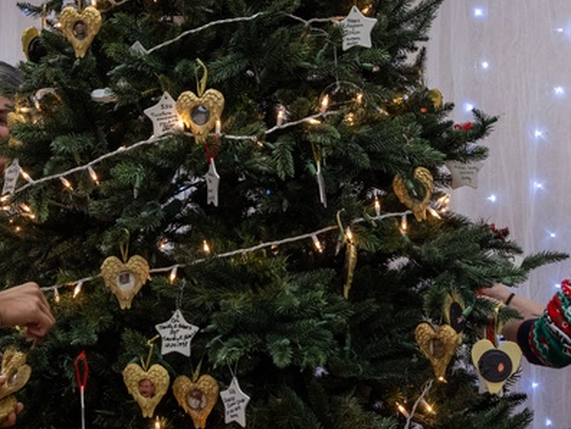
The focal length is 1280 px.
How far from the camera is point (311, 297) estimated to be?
79.4 inches

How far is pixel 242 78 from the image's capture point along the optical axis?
2187 mm

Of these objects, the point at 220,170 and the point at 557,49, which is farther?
the point at 557,49

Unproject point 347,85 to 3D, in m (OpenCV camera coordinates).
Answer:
(0.10, -0.21, 2.15)

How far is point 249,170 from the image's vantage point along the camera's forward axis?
2.14m

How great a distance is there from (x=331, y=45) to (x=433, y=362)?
55 cm

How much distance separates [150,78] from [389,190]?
45cm

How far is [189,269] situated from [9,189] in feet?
1.30

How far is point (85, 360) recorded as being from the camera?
2.16 m

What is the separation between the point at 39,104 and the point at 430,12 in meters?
0.71

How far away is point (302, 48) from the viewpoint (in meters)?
2.13

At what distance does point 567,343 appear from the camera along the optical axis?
8.38 ft

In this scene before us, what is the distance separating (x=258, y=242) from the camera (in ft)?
7.00

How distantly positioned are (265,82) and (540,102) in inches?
57.4

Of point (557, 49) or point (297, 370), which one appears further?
point (557, 49)

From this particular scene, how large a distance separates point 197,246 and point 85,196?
0.22 m

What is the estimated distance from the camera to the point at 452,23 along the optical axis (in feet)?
12.2

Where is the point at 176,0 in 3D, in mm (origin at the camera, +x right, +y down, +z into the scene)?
(-185, -361, 2161)

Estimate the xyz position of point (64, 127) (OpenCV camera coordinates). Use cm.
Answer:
(-39, -15, 222)

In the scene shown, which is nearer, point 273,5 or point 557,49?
point 273,5

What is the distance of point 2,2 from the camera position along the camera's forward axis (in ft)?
19.1
